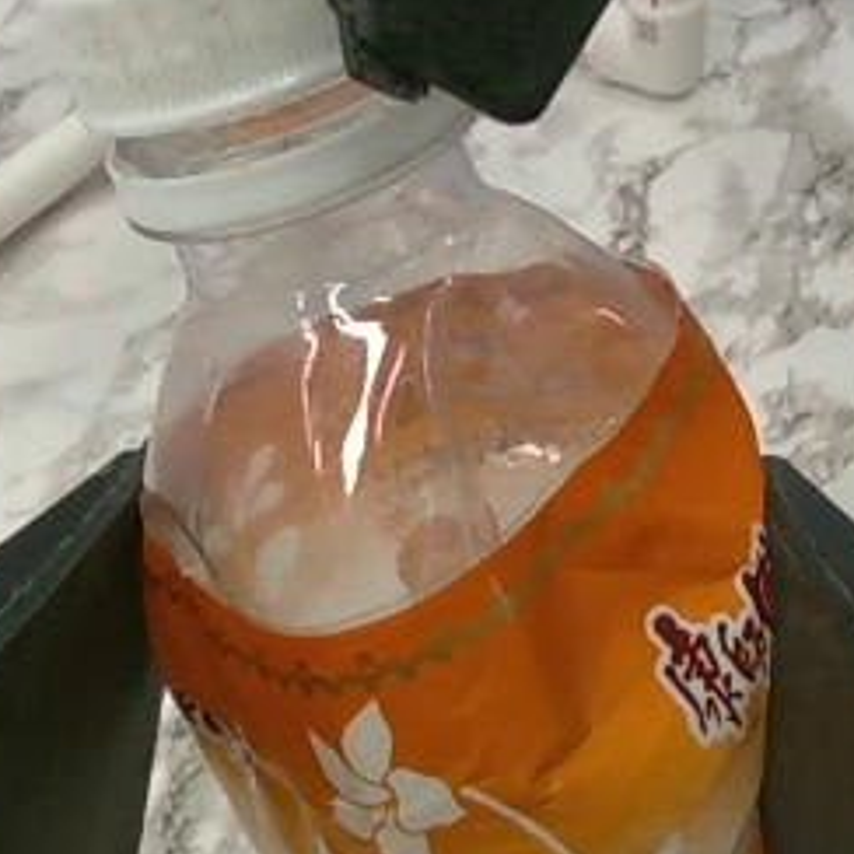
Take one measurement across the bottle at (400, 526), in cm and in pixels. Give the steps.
Real size ≈ 5.6 cm
Edge pixels: (146, 569), (757, 468)
Size in the image = √((757 - 146)² + (569 - 468)²) = 619 px
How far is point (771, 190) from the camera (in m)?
0.570
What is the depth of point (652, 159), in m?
0.589
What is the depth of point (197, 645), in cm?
11.7
